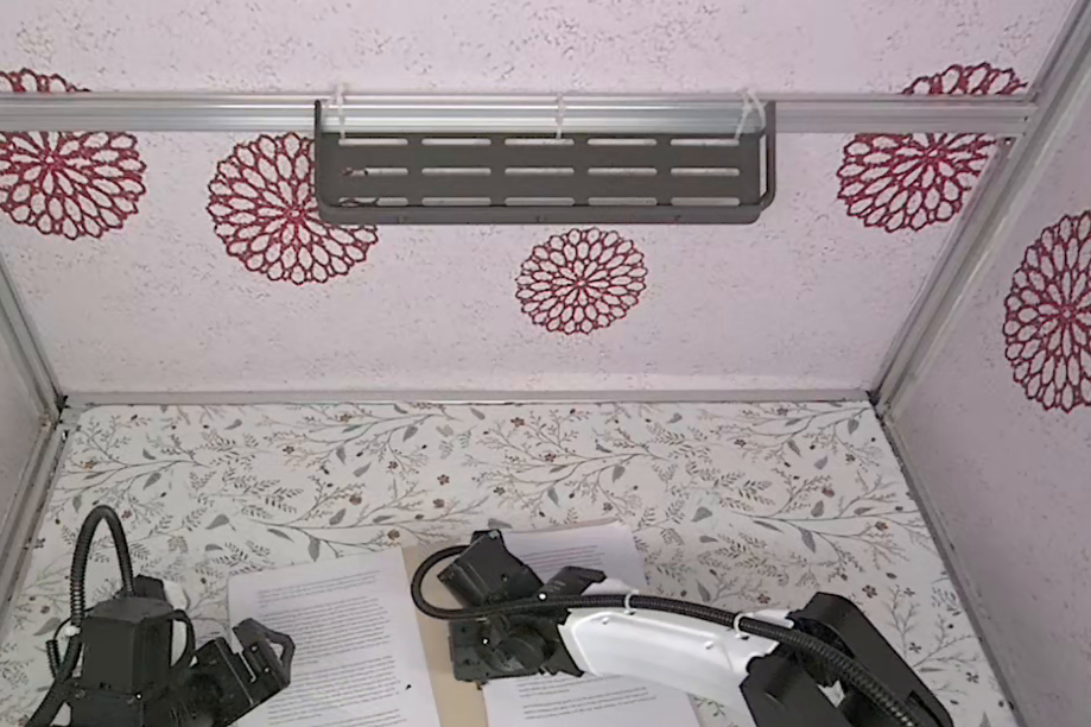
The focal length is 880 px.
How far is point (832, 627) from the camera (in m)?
0.54
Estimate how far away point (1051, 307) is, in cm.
96.5
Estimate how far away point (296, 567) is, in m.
1.06
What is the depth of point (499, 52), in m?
0.92
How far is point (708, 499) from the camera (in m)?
1.13
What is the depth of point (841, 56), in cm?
92.0
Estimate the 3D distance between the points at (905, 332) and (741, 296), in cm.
23.6
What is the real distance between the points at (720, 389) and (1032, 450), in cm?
40.1
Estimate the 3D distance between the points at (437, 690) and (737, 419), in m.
0.58
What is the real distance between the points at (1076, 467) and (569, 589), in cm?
61.7
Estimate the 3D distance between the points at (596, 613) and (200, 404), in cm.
75.0
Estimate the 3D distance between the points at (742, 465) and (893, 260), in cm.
31.6
